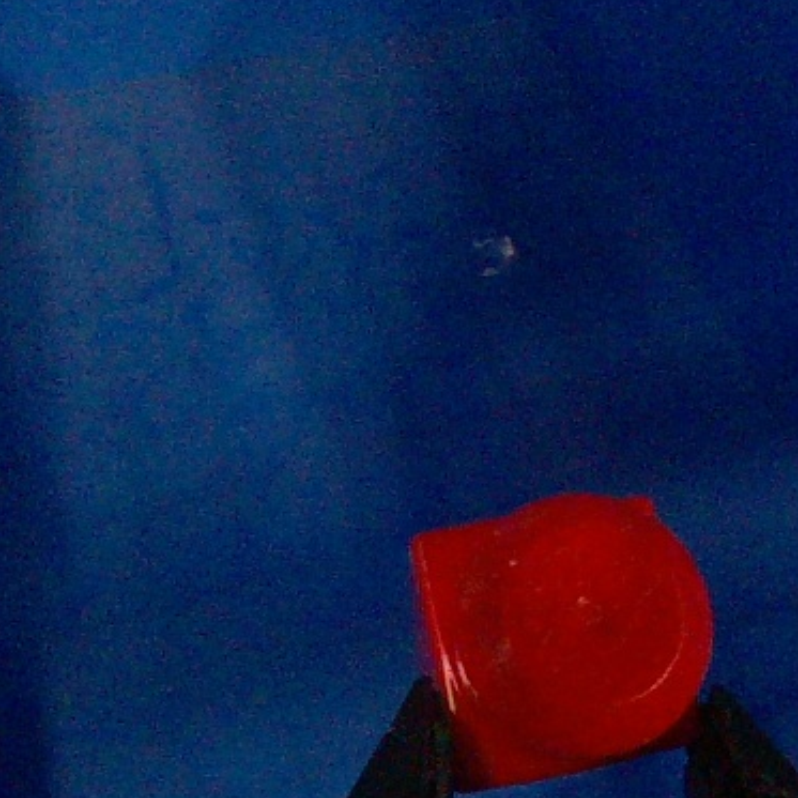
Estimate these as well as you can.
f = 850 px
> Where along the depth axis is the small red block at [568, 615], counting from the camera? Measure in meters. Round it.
0.09 m.
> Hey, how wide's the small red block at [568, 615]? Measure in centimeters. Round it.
3 cm.
